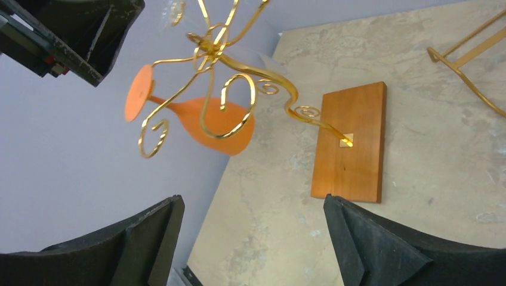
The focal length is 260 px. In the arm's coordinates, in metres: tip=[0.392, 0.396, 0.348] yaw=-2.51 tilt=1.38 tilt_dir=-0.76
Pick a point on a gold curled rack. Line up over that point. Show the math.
Gold curled rack: pixel (209, 49)
Going straight down, the gripper lands at: (421, 266)
Error right in the picture ≈ -0.052 m
Error up in the picture ≈ 0.180 m
Picture right, in the arm's axes = (cos(yaw), sin(yaw)) = (cos(-2.51), sin(-2.51)) = (-0.807, -0.590)
Picture up, in the arm's axes = (-sin(yaw), cos(yaw)) = (0.590, -0.807)
Move = error right × picture right + error up × picture up = -0.052 × (-0.807, -0.590) + 0.180 × (0.590, -0.807) = (0.148, -0.115) m
Goal = tip + move = (0.392, 0.396) + (0.148, -0.115) = (0.540, 0.281) m
Distance to move = √(0.148² + (-0.115)²) = 0.187 m
Lined up to begin with (within 0.02 m)? 0.187 ≥ 0.02, so no
